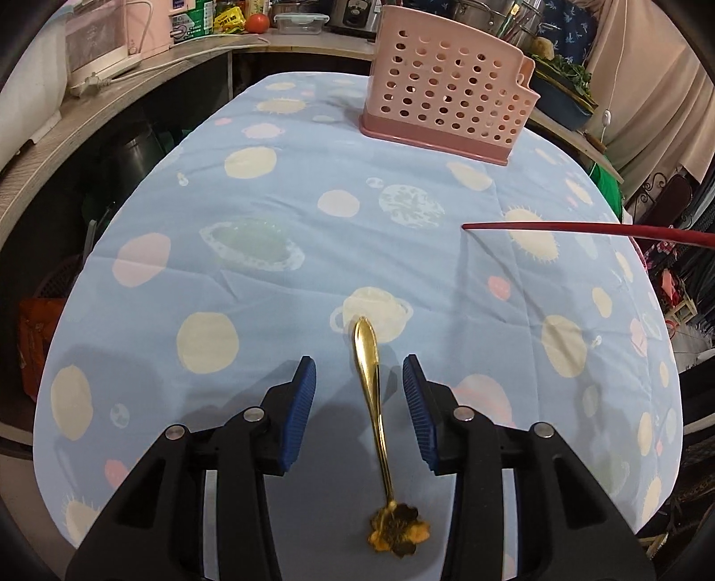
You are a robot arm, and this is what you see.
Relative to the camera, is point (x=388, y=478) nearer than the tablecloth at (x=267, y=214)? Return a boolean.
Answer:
True
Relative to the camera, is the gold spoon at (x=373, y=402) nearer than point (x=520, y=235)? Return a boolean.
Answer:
True
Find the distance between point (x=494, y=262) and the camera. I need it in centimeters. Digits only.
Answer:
18.6
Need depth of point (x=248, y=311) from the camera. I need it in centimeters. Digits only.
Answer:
13.7
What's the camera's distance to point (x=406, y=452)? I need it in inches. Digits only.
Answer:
4.4
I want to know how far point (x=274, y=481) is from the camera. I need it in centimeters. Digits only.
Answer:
9.6
